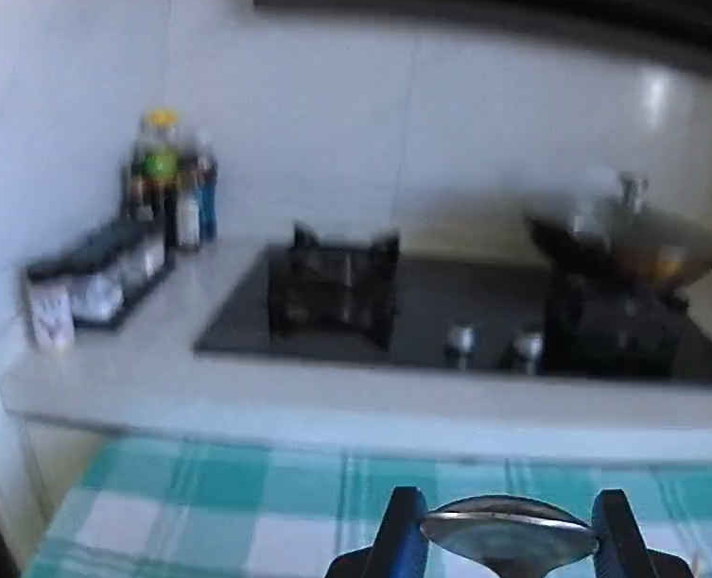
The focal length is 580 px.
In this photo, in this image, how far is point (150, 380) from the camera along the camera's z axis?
2.098ft

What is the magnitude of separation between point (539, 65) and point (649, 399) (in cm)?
66.6

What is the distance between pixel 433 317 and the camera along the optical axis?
826 millimetres

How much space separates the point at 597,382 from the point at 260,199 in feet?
2.393

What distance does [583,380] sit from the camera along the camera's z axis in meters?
0.677

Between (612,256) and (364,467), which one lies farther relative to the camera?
(612,256)

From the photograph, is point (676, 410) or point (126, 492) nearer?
point (126, 492)

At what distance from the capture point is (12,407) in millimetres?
640

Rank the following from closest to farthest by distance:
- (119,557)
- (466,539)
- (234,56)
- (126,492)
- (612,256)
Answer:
(466,539)
(119,557)
(126,492)
(612,256)
(234,56)

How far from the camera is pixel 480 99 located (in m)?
1.033

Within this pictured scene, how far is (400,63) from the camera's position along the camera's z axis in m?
1.025

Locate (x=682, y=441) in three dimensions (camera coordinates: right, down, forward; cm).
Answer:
(37.0, 17.3, 57.7)

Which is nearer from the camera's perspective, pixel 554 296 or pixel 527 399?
pixel 527 399

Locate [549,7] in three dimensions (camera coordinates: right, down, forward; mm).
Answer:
(295, -486, 868)

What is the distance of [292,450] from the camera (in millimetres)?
612

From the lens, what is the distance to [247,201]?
1.134 m

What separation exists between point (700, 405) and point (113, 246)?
0.809 metres

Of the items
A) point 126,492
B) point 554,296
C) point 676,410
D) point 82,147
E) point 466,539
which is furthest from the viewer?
point 554,296

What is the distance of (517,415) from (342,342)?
0.799ft

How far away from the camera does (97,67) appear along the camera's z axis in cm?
80.5

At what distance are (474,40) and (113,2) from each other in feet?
2.084

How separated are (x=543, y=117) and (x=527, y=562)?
41.31 inches

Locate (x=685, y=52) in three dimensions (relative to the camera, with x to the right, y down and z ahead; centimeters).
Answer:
(55.1, -44.4, 85.9)
